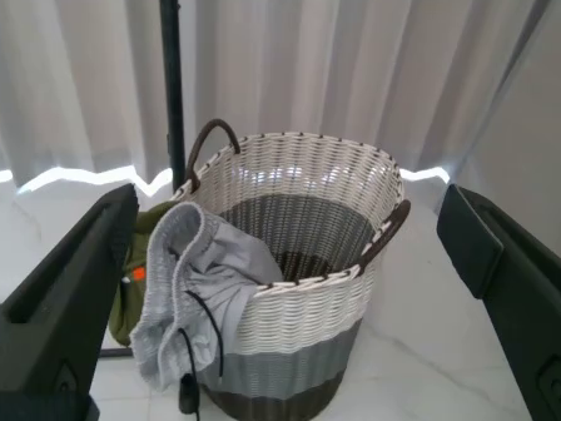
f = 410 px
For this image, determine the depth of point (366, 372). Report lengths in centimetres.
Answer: Depth: 89.8 cm.
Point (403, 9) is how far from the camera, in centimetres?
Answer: Maybe 121.3 cm.
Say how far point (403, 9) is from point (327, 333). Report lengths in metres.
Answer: It comes to 1.048 m.
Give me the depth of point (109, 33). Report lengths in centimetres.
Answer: I'd estimate 113.6 cm.
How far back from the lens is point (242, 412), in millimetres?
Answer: Around 732 mm.
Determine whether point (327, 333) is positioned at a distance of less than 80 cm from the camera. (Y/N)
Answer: Y
